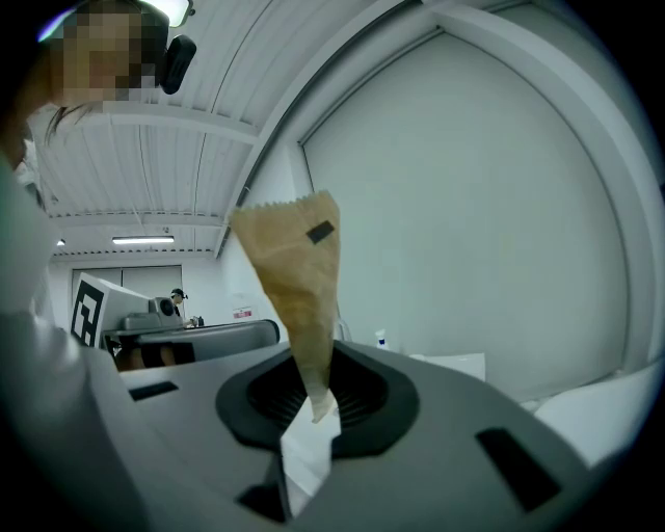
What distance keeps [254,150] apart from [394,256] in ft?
5.321

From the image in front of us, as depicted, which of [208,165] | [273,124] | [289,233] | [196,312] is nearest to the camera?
[289,233]

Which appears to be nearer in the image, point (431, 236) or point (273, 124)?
point (431, 236)

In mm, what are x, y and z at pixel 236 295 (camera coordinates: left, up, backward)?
(986, -329, -1488)

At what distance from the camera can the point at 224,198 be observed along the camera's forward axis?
2.039m

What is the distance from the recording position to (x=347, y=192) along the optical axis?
91.0cm

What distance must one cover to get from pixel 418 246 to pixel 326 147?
99.1 centimetres

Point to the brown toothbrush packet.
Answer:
[296, 301]

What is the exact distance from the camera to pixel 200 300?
3.094 meters

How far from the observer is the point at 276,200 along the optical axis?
4.009 feet

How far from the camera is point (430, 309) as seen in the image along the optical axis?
597mm

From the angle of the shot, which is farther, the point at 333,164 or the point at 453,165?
the point at 333,164

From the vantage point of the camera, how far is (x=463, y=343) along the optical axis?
487mm

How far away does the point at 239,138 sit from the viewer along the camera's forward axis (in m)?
1.113

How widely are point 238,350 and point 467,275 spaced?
0.718 meters

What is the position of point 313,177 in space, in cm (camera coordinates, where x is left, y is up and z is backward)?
(13.7, 68.7, -114.3)

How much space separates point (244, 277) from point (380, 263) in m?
1.817

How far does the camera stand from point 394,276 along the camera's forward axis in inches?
28.30
